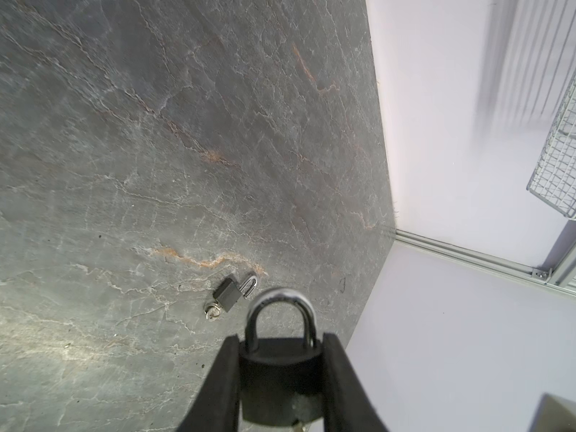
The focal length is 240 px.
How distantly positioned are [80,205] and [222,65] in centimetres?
16.9

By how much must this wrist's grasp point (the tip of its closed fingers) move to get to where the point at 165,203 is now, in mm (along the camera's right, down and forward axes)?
(-109, -60, 126)

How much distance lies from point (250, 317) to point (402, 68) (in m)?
0.54

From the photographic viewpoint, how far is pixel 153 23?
0.18 m

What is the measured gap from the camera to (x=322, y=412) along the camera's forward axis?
8.4cm

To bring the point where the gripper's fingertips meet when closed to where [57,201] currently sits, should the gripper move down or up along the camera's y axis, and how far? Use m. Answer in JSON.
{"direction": "up", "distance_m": 0.059}

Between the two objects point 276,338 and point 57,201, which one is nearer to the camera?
point 276,338

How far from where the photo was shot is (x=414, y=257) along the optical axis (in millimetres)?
838

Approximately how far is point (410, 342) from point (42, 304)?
0.81 m

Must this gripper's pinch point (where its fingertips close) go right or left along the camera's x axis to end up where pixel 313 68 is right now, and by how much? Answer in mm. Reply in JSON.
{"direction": "right", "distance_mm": 39}

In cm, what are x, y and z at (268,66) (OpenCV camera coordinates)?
(-2.3, -16.0, 27.4)

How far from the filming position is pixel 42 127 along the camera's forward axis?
0.15 m

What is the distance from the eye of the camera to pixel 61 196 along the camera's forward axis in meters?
0.16

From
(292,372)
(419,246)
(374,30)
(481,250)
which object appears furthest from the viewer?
(419,246)

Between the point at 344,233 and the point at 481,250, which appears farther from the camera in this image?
the point at 481,250

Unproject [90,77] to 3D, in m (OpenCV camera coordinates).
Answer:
(-0.138, -0.090, 0.161)

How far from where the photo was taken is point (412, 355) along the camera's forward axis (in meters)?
0.70

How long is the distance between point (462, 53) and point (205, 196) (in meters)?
0.48

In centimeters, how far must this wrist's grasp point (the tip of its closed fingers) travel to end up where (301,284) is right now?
35.7

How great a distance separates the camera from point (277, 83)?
29.0 centimetres

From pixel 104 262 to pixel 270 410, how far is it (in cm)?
18.6

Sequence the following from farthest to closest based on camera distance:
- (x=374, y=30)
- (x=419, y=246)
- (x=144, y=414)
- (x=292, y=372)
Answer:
(x=419, y=246)
(x=374, y=30)
(x=144, y=414)
(x=292, y=372)

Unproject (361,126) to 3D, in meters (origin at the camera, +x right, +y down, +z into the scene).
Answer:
(0.142, -0.163, 0.479)

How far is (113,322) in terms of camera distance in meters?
0.21

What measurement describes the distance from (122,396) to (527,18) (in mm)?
668

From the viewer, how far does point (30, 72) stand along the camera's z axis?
139mm

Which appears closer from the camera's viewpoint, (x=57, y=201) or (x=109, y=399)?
(x=57, y=201)
